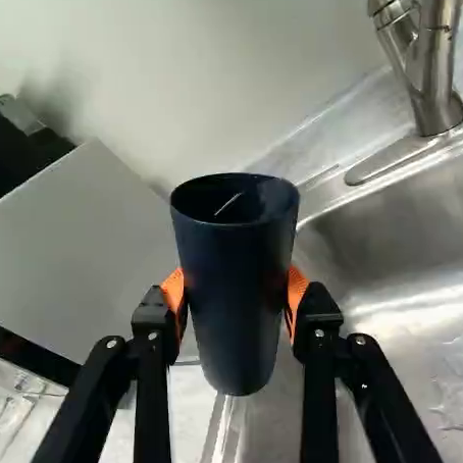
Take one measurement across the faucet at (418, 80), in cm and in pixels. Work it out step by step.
True span: about 13.9 cm
Endpoints: (418, 0), (418, 131)
Span in the image = 131 - 0 = 131 px
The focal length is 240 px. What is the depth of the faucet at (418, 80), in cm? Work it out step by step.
Distance from the camera = focal length * true span / span in the image = 240 * 13.9 / 131 = 25.5 cm
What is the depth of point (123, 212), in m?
0.467
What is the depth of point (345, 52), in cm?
36.2
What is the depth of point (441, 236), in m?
0.344
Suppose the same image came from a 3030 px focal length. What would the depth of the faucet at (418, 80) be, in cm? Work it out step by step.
Distance from the camera = focal length * true span / span in the image = 3030 * 13.9 / 131 = 321.5 cm
